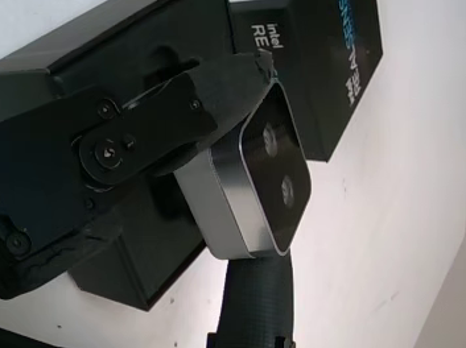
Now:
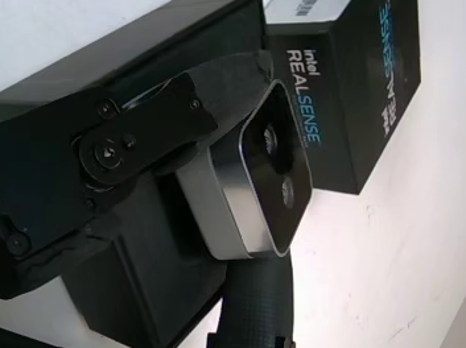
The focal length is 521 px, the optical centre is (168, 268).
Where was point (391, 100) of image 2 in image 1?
[354, 71]
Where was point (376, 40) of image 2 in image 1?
[336, 14]
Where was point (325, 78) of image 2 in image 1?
[288, 50]
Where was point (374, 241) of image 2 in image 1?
[351, 215]
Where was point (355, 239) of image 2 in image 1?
[332, 212]
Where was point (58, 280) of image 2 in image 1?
hidden
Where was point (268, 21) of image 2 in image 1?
out of view
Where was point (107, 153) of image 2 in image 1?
on the gripper
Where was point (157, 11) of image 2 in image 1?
out of view
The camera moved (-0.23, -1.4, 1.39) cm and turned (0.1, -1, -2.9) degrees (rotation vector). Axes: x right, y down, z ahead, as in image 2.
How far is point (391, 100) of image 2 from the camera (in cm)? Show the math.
In image 1: (354, 71)
Lens distortion: small
Without the rotation = (354, 71) rotated by (-0.1, 1, 2.9) degrees = (374, 81)
Shift in y = 81 - 100 = -19 px
Pixels from centre = 81 - 268 = -187 px
Depth = (focal length × move down - pixels from centre × move ahead) / shift = (521 × (-1.4) - (-187) × 1.39) / (-19) = (-729.4 - (-259.93)) / (-19) = -469.47 / (-19) = 24.7 cm
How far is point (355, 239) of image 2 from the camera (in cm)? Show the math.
In image 1: (332, 212)
Lens distortion: small
Without the rotation = (332, 212) rotated by (-0.1, 1, 2.9) degrees = (345, 221)
Shift in y = 221 - 239 = -18 px
Pixels from centre = 221 - 268 = -47 px
Depth = (focal length × move down - pixels from centre × move ahead) / shift = (521 × (-1.4) - (-47) × 1.39) / (-18) = (-729.4 - (-65.33)) / (-18) = -664.07 / (-18) = 36.9 cm
